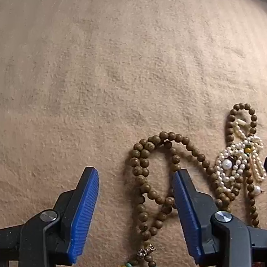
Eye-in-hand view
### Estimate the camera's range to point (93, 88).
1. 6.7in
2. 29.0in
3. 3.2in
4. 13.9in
1.

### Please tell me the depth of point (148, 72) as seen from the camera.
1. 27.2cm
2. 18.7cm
2.

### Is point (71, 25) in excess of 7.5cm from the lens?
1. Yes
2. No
1.

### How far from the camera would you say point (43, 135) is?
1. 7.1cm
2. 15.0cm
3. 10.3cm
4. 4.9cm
2.

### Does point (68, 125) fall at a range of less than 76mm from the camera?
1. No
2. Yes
1.

